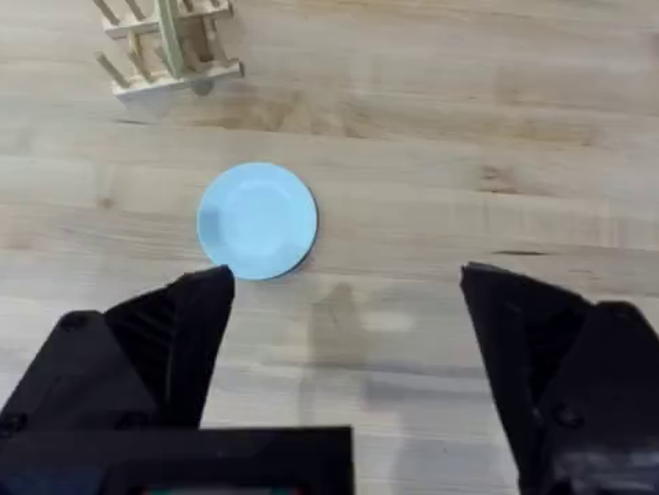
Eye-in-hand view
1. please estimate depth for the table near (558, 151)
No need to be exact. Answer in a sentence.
Relative to the camera, the table near (558, 151) sits at a depth of 0.49 m.
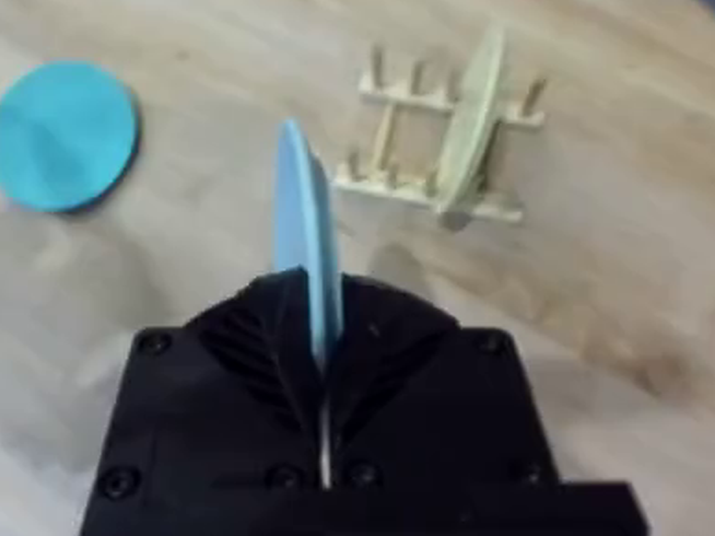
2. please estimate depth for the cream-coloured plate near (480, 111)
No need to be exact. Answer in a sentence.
Relative to the camera, the cream-coloured plate near (480, 111) sits at a depth of 0.35 m.
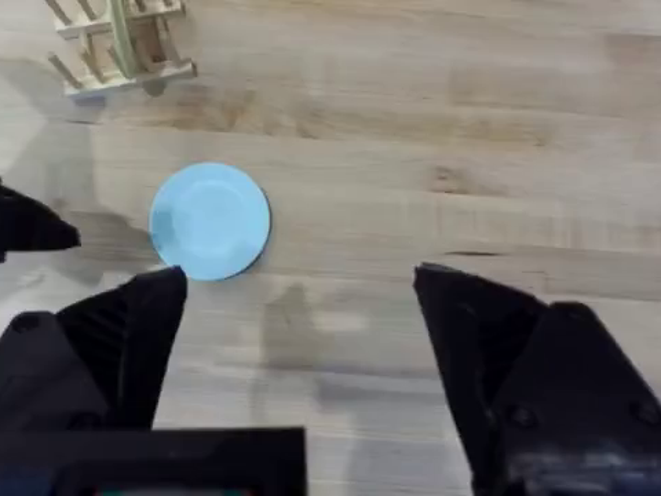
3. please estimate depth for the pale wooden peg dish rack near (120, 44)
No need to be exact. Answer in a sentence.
Relative to the camera, the pale wooden peg dish rack near (120, 44) sits at a depth of 0.40 m.
